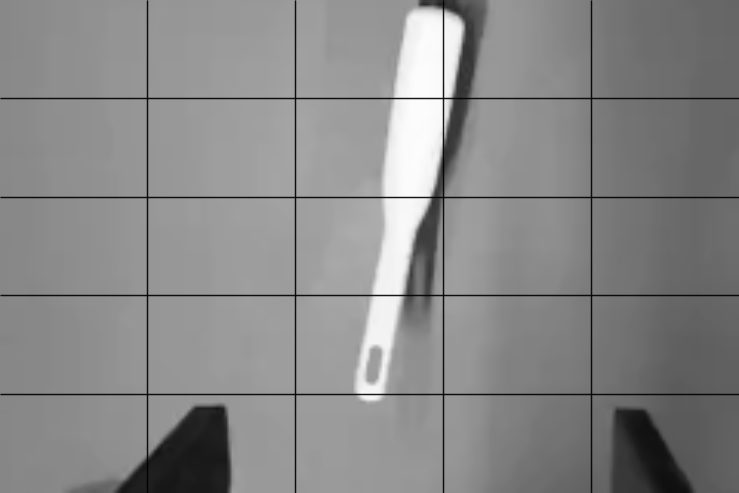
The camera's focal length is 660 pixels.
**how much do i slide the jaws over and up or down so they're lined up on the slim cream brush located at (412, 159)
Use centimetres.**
Left by 2.9 cm, up by 4.5 cm

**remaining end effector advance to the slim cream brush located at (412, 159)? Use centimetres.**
30.0 cm

